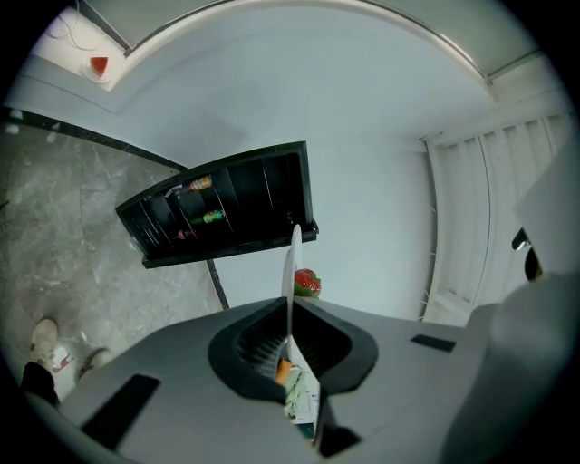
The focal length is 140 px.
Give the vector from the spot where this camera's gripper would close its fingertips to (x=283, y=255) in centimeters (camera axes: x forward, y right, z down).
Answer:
(113.1, -7.4, 15.6)

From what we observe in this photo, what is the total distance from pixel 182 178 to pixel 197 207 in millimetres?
326

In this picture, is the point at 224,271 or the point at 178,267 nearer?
the point at 178,267

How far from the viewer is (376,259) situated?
132.2cm

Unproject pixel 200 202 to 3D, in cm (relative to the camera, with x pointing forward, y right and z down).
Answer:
(71.7, -53.1, -17.7)

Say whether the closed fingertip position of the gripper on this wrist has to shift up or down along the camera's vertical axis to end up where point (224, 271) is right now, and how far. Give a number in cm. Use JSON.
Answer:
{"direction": "down", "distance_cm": 33.9}

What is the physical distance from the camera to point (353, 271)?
1333mm

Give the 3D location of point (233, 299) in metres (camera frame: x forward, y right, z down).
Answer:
(1.313, -0.608, 0.718)

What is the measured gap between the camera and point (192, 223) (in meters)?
0.72

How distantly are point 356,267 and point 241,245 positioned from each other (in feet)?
3.97

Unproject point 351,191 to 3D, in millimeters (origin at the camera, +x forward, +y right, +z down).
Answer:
(1197, 571, -383)

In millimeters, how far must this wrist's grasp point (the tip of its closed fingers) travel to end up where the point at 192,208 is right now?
875

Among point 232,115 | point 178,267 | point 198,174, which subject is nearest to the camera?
point 198,174

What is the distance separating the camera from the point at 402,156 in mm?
1096

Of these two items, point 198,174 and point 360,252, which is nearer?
point 198,174

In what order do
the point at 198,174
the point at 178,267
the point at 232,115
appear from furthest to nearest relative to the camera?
the point at 178,267 → the point at 232,115 → the point at 198,174

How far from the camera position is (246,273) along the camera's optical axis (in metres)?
1.27

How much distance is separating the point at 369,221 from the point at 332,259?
53.3 cm

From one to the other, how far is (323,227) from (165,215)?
1.21 meters

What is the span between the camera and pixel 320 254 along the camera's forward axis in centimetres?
128.8

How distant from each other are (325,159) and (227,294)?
165.7 cm

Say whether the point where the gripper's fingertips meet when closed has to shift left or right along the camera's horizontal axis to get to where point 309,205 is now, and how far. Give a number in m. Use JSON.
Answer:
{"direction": "right", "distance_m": 0.072}

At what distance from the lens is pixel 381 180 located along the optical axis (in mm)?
1167

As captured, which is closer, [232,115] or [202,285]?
[232,115]

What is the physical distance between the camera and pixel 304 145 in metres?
0.43

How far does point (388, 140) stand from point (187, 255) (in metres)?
1.91

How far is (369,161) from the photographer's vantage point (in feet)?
3.69
